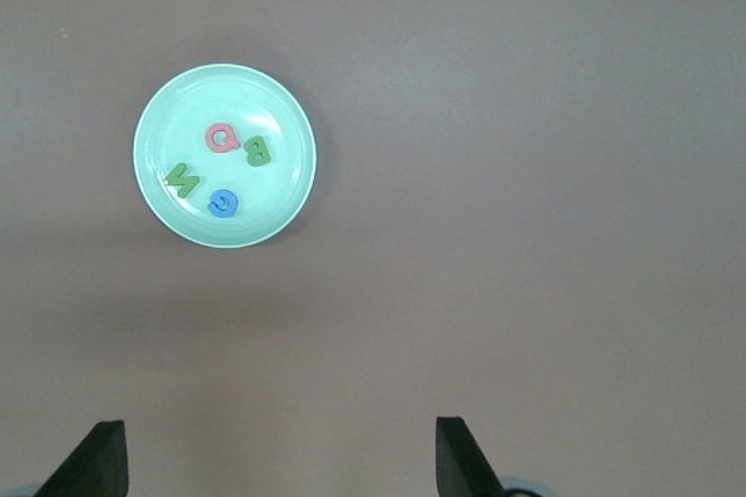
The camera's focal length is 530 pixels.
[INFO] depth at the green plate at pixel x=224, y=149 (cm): 58.8
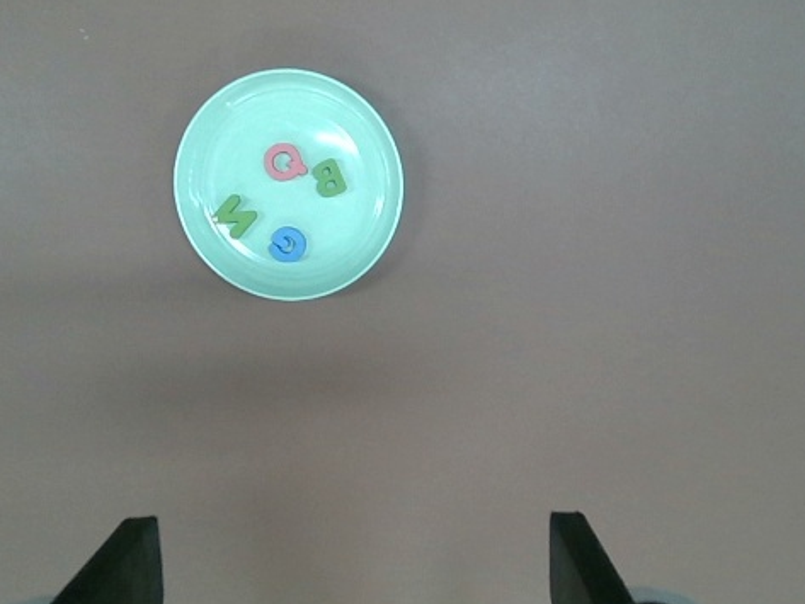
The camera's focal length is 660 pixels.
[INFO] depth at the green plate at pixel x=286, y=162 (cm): 58.6
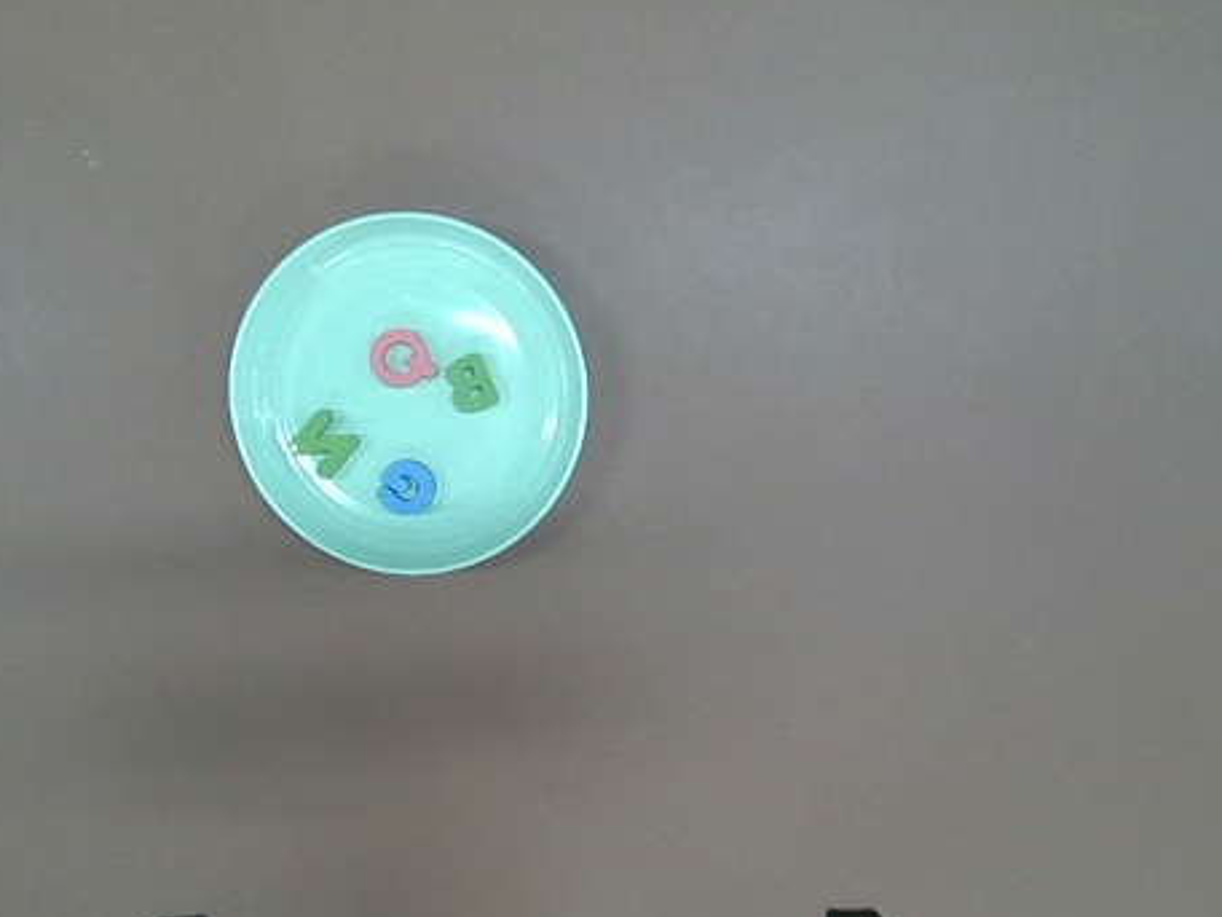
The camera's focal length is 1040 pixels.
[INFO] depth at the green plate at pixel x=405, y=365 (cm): 59.1
